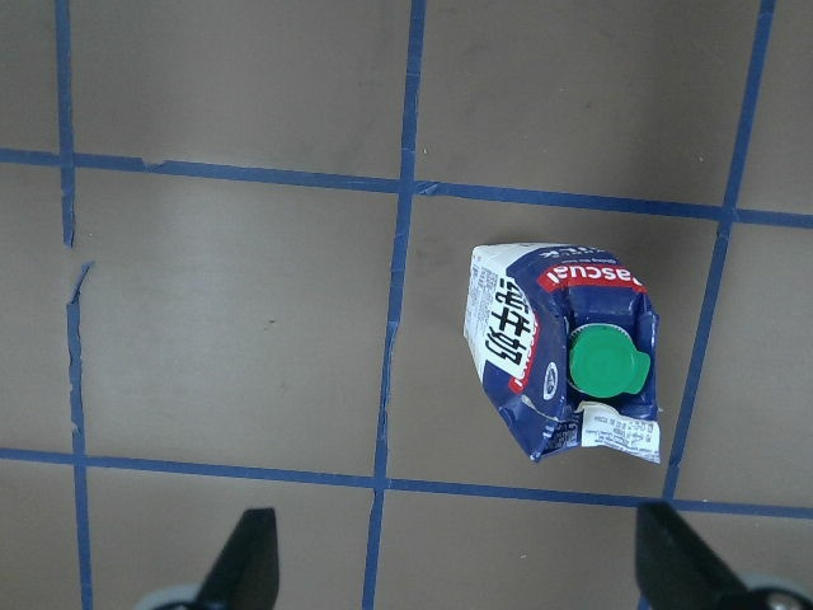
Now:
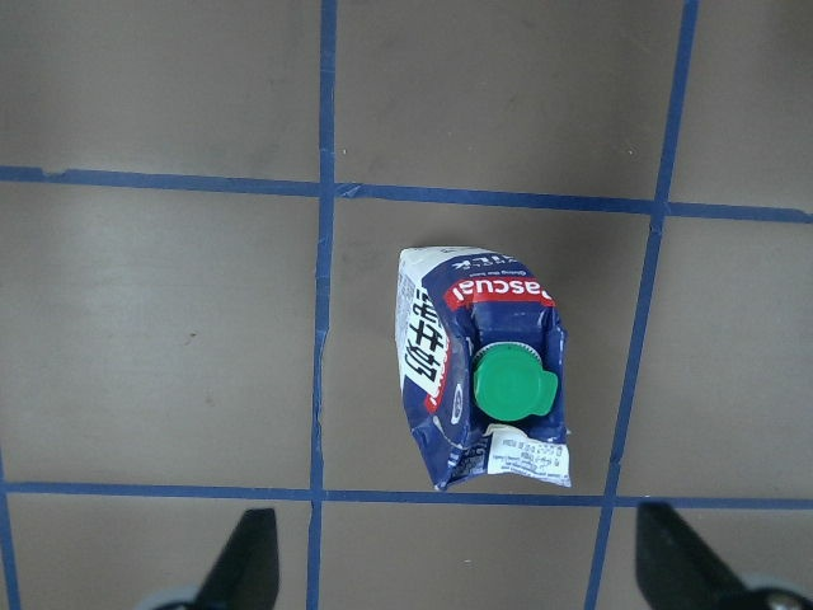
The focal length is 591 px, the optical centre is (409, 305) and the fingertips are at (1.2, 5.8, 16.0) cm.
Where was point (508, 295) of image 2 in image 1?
[601, 280]
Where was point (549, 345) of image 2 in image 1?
[641, 327]
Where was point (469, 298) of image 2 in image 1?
[564, 281]
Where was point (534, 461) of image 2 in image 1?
[626, 437]
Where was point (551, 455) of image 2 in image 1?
[643, 431]
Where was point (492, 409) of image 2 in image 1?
[586, 386]
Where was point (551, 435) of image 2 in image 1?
[643, 412]
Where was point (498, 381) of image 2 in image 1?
[593, 359]
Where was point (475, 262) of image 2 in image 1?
[563, 252]
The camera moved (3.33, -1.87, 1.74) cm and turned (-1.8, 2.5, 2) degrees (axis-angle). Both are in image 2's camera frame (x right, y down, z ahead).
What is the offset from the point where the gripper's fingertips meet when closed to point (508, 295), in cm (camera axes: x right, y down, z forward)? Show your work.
Match in image 1: (601, 280)
Lens distortion: small
With the camera's turn undone = (601, 280) rotated by (1.8, -2.5, -2) degrees = (572, 256)
Parallax in x = 572 - 508 = 64 px
Pixels from centre = 572 - 409 = 163 px
Depth = (focal length * move right - pixels from centre * move ahead) / parallax = (591 * 3.33 - 163 * 1.74) / 64 = (1968.03 - 283.62) / 64 = 1684.41 / 64 = 26.3 cm
Right of the camera = (x - centre x) * depth / focal length = (508 - 409) * 26.3 / 591 = 4.4 cm
Down from the camera = (y - centre y) * depth / focal length = (295 - 305) * 26.3 / 591 = -0.4 cm
From the fingertips = (right, down, depth) - fingertips = (4.4, -0.4, 26.3) - (1.2, 5.8, 16.0) = (3.2, -6.2, 10.3) cm
If I closed now, would that point be between the fingertips? no
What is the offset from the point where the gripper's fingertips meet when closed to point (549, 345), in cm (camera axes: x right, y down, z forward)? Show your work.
Match in image 1: (641, 327)
Lens distortion: small
With the camera's turn undone = (641, 327) rotated by (1.8, -2.5, -2) degrees = (612, 301)
Parallax in x = 612 - 549 = 63 px
Pixels from centre = 612 - 409 = 203 px
Depth = (focal length * move right - pixels from centre * move ahead) / parallax = (591 * 3.33 - 203 * 1.74) / 63 = (1968.03 - 353.22) / 63 = 1614.81 / 63 = 25.6 cm
Right of the camera = (x - centre x) * depth / focal length = (549 - 409) * 25.6 / 591 = 6.1 cm
Down from the camera = (y - centre y) * depth / focal length = (345 - 305) * 25.6 / 591 = 1.7 cm
From the fingertips = (right, down, depth) - fingertips = (6.1, 1.7, 25.6) - (1.2, 5.8, 16.0) = (4.9, -4.1, 9.6) cm
If I closed now, would that point be between the fingertips? no
